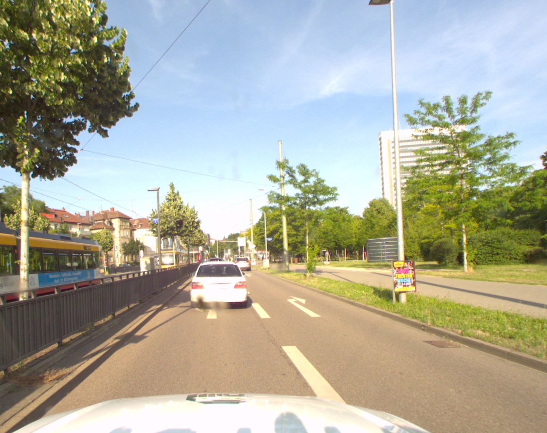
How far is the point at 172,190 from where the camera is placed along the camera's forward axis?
25.1 m

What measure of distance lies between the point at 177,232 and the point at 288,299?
43.1 feet

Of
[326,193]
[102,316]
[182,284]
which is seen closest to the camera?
[102,316]

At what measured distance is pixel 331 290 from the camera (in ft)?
47.6

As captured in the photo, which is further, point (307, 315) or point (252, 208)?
point (252, 208)

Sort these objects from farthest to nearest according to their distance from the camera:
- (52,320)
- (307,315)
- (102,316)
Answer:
(307,315) → (102,316) → (52,320)

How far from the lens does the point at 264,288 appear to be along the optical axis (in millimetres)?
17372

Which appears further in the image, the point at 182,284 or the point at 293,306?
the point at 182,284

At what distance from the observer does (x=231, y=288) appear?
992 centimetres

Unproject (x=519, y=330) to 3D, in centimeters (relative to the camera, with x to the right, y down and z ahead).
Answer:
(405, 193, 667)

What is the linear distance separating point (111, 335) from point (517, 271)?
19.6m

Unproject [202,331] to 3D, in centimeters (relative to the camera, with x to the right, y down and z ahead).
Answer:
(-157, 245, 737)

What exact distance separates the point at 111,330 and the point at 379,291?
31.0 feet

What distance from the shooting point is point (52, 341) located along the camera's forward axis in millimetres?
4623

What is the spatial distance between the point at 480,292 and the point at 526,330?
537 cm

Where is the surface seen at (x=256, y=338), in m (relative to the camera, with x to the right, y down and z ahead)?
(-0.35, 2.33, 6.76)

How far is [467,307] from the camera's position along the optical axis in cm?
911

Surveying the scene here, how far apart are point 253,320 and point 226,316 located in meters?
1.03

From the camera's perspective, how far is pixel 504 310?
8402 mm

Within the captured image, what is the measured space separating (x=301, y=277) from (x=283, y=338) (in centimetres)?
1645

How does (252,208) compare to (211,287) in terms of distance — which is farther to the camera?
(252,208)

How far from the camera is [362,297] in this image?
1237cm

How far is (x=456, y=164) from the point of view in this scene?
837 inches
